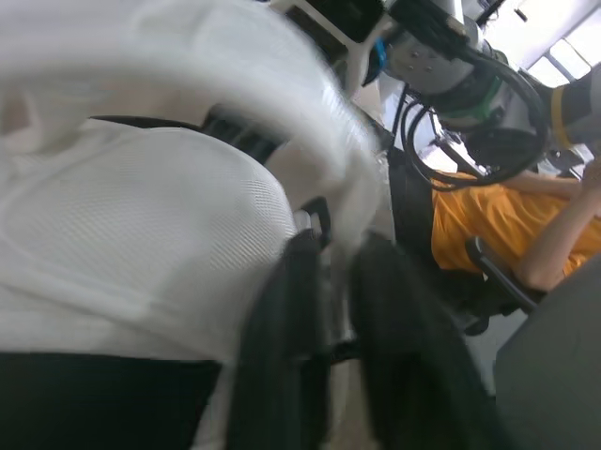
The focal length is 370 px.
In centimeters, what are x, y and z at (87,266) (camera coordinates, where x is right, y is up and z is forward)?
(-4.7, -1.0, 8.0)

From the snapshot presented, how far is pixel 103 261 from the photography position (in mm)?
81

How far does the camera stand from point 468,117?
0.930 feet

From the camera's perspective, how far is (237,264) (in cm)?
8.9

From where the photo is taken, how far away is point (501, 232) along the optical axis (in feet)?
3.107

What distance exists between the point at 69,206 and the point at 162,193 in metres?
0.022

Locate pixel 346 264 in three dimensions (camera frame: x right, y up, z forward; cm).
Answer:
(0.9, -0.9, 8.1)

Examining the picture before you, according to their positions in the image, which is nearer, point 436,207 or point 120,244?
point 120,244

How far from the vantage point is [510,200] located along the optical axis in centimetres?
101.3

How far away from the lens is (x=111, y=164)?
9.9 centimetres

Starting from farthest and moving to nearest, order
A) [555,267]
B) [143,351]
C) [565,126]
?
[555,267] > [565,126] > [143,351]

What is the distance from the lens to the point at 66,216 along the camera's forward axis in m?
0.086

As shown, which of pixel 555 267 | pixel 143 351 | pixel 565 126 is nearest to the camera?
pixel 143 351

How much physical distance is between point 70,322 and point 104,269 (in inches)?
0.49

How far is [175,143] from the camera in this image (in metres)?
0.104

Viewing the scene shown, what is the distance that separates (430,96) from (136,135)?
225 millimetres

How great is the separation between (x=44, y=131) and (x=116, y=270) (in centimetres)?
4.9

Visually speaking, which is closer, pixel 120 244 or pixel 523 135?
pixel 120 244

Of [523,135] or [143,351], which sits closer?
[143,351]

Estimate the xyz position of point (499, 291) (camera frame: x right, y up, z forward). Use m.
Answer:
(0.442, -0.156, 0.837)

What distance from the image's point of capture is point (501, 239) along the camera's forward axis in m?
0.941

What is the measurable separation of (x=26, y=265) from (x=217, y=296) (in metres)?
0.040

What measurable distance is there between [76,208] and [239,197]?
0.131 ft
